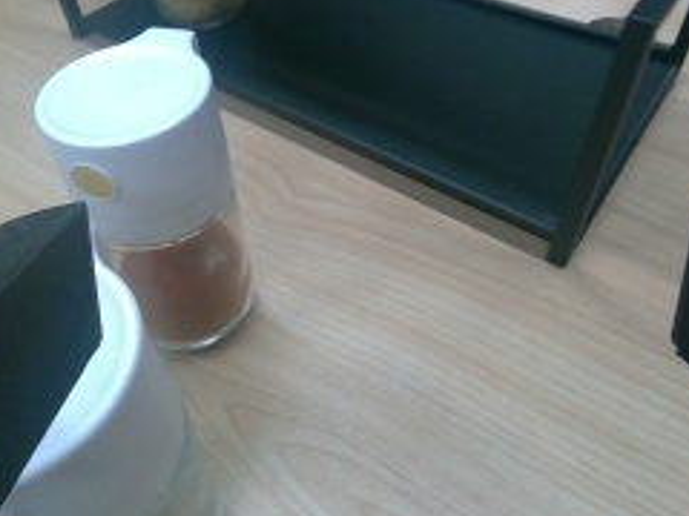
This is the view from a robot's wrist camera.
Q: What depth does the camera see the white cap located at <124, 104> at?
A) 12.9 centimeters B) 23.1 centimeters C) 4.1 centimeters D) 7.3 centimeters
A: B
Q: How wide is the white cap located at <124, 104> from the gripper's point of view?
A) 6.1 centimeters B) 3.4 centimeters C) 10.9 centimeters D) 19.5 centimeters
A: A
